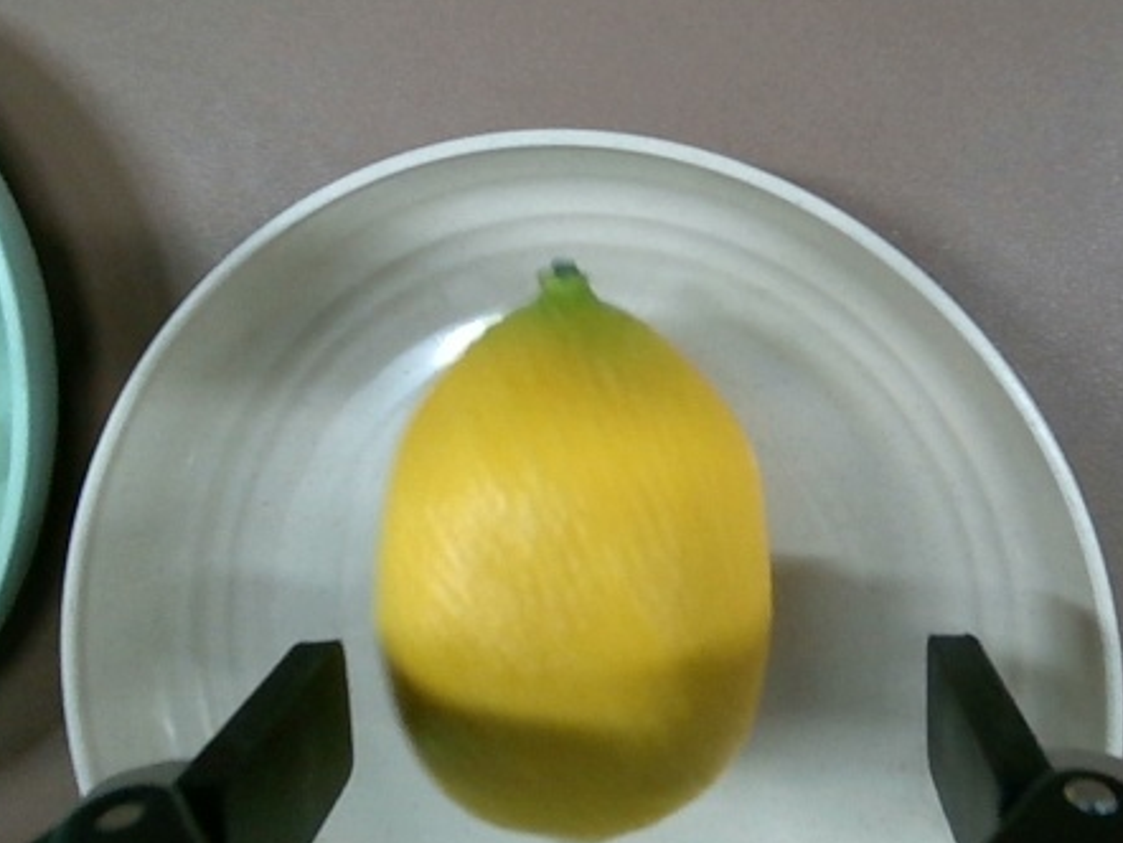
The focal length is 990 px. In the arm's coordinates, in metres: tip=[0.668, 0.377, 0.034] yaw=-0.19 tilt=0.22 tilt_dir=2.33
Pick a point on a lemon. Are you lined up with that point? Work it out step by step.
Lemon: pixel (578, 562)
Going straight down, the gripper lands at: (640, 651)
Gap right in the image ≈ 0.001 m
Gap up in the image ≈ 0.024 m
Image right, in the arm's axes = (cos(yaw), sin(yaw)) = (cos(-0.19), sin(-0.19)) = (0.982, -0.189)
Image up, in the arm's axes = (-sin(yaw), cos(yaw)) = (0.189, 0.982)
Move = gap right * image right + gap up * image up = 0.001 * (0.982, -0.189) + 0.024 * (0.189, 0.982) = (0.006, 0.023) m
New position = tip + move = (0.668, 0.377) + (0.006, 0.023) = (0.674, 0.400) m
Length of the move = sqrt(0.006^2 + 0.023^2) = 0.024 m
Lined up (within 0.02 m)? 0.024 >= 0.02, so no
